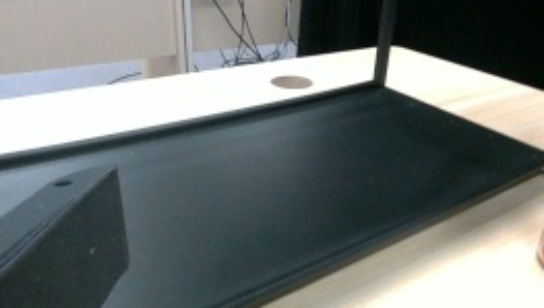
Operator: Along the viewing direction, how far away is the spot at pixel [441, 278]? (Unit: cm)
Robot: about 22.3 cm
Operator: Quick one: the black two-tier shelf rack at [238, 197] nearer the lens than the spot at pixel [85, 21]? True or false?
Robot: true
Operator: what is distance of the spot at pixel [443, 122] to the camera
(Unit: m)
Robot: about 0.365 m
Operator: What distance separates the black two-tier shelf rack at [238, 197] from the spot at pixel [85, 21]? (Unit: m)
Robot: about 1.467 m
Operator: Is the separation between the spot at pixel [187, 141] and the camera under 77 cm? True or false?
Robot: true
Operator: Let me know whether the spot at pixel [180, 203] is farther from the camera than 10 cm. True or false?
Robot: true
